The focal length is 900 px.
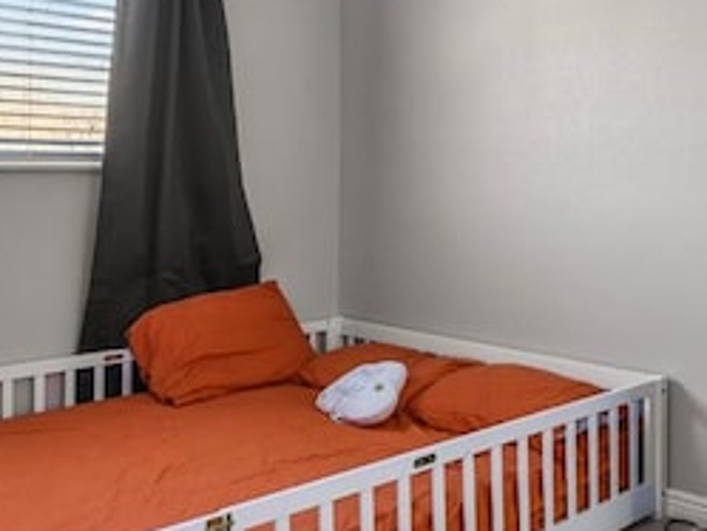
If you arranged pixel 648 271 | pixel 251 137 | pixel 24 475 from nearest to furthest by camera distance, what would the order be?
pixel 24 475, pixel 648 271, pixel 251 137

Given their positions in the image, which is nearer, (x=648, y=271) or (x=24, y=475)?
(x=24, y=475)

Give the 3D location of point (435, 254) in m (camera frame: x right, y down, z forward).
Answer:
(0.33, -0.05, 3.53)

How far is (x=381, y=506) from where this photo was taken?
217 cm

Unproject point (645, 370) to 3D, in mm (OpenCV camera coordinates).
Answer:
(934, 327, 2887)

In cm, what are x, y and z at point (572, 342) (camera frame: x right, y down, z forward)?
(75, 25, 309)

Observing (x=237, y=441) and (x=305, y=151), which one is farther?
(x=305, y=151)

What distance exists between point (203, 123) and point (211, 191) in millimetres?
254

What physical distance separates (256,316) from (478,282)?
826 millimetres

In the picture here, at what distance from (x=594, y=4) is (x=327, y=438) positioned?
163 cm

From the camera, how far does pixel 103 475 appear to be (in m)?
2.41

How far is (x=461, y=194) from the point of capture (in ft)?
11.2

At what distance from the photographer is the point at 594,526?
2650 mm

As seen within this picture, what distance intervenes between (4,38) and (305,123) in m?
1.26

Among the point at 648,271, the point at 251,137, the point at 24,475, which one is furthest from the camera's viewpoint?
the point at 251,137

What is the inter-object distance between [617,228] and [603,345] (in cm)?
39

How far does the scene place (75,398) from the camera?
320cm

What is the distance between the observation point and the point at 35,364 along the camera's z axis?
306cm

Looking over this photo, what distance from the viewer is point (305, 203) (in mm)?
3802

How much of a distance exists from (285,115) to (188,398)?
1.27 m

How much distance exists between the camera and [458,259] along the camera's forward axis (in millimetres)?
3448

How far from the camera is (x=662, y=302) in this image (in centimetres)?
282
